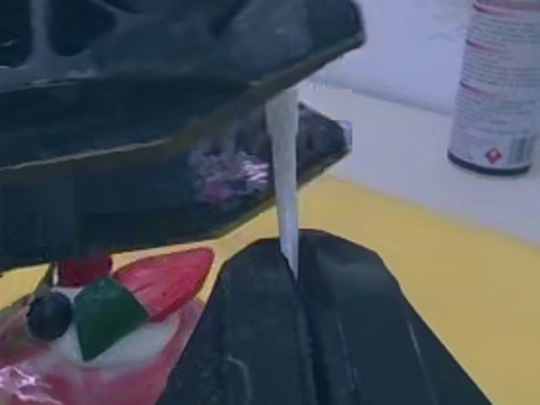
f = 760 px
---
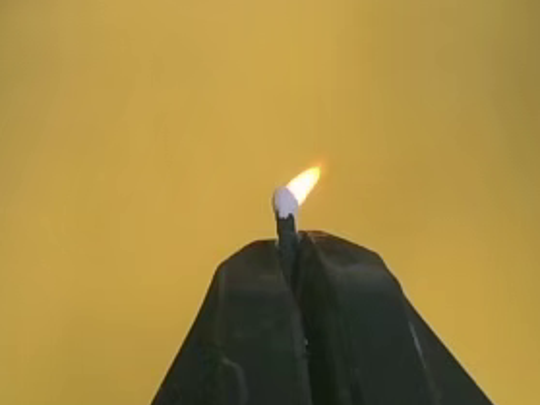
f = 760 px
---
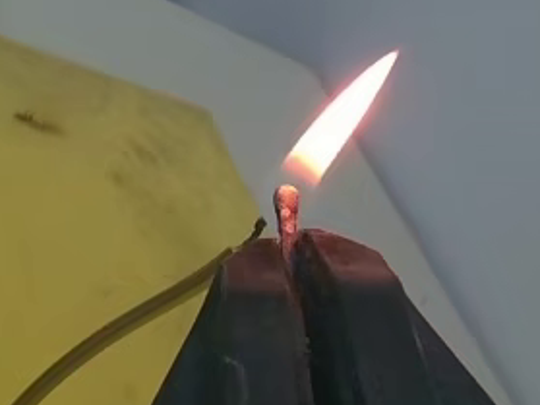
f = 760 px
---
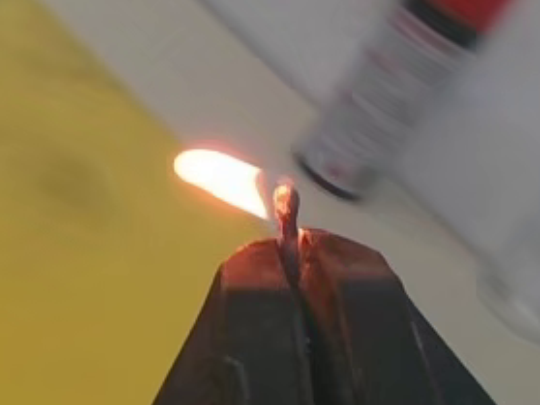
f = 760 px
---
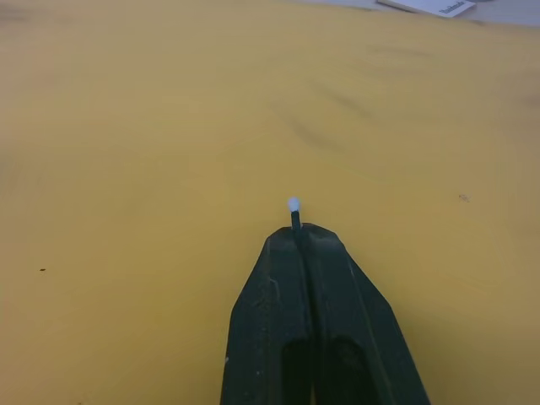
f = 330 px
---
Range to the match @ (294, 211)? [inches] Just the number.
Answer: 4.4
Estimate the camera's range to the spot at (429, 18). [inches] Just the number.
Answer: 10.5
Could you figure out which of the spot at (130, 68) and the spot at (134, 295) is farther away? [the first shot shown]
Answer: spot at (134, 295)
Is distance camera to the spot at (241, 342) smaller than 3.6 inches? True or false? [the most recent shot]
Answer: true
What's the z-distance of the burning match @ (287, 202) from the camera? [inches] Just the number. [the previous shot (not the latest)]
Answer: 4.4
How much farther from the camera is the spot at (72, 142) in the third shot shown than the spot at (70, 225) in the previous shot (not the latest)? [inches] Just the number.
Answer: 3.1
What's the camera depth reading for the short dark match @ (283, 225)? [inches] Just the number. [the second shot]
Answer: 4.0
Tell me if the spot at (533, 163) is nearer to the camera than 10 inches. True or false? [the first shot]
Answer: false
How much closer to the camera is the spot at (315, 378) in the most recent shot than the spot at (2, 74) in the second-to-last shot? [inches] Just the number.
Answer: 13.5
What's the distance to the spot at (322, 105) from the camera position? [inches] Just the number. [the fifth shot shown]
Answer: 6.6
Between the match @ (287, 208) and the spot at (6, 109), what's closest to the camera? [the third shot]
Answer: match @ (287, 208)
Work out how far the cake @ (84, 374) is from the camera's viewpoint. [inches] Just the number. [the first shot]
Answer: 8.6
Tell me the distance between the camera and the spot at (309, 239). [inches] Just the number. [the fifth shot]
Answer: 3.2
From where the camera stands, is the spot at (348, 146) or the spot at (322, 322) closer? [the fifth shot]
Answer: spot at (322, 322)
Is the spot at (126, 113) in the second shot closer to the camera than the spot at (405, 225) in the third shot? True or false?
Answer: true
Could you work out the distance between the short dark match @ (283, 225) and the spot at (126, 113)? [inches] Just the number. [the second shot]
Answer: 2.6
